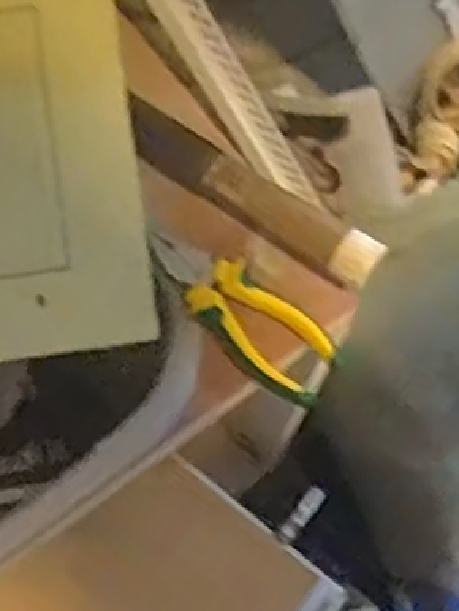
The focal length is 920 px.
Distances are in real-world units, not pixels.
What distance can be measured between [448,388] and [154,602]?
0.419 meters

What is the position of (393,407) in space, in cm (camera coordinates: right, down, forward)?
(18.7, 11.7, 105.9)

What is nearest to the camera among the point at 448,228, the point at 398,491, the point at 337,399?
the point at 448,228

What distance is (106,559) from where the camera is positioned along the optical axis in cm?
104.7

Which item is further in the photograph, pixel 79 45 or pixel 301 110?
pixel 301 110

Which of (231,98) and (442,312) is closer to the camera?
(231,98)

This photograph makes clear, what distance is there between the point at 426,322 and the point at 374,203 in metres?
0.203

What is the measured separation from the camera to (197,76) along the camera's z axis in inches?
27.29

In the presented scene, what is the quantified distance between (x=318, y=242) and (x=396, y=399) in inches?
18.31

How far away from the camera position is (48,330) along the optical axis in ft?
2.027

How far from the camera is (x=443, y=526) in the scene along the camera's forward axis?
120.3 cm

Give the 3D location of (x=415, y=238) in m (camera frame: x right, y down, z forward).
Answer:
(0.171, -0.061, 0.873)

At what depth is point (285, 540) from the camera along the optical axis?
1.094m

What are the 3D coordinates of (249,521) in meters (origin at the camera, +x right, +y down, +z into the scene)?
(0.024, 0.256, 1.081)

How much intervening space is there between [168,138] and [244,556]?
58.3cm

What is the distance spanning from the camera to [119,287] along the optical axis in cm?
62.3

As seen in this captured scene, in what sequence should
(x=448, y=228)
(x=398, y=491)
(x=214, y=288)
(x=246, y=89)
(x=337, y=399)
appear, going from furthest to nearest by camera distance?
(x=398, y=491)
(x=337, y=399)
(x=448, y=228)
(x=246, y=89)
(x=214, y=288)

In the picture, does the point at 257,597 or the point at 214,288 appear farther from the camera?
the point at 257,597

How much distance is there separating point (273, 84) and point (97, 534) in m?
0.548

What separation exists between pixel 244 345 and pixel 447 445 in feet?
1.856

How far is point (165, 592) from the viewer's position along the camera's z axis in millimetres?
1056

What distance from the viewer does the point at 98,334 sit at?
618 millimetres

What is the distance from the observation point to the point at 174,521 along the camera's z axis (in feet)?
3.489
